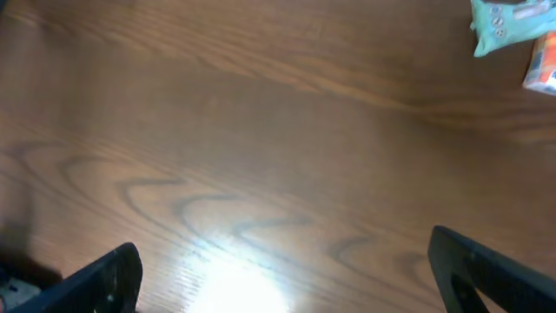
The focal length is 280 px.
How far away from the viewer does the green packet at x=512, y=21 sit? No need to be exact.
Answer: 36 centimeters.
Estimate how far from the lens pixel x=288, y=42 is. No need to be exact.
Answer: 43 centimeters.
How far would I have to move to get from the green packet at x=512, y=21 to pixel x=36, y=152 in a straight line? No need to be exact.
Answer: 73 centimeters.
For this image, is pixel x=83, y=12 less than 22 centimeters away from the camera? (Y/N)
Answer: N.
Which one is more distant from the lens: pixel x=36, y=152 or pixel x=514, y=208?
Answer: Pixel x=36, y=152.
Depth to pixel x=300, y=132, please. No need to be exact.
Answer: 41 centimeters.
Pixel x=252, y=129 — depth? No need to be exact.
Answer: 42 centimeters.
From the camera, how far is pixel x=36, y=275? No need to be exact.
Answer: 44 centimeters.
